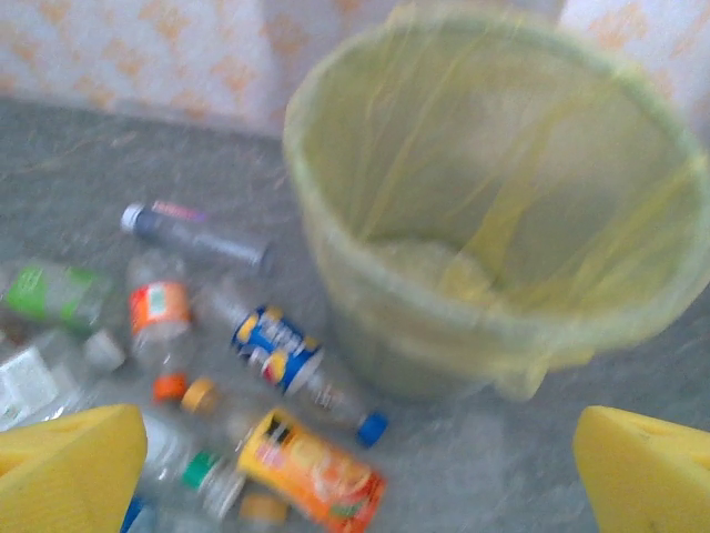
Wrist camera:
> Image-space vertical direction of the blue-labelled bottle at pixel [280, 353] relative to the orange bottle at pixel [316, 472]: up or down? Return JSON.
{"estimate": "up"}
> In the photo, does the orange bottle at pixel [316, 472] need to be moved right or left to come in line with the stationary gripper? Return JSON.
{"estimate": "right"}
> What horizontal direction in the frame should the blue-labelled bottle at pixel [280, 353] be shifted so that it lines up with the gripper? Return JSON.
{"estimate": "right"}
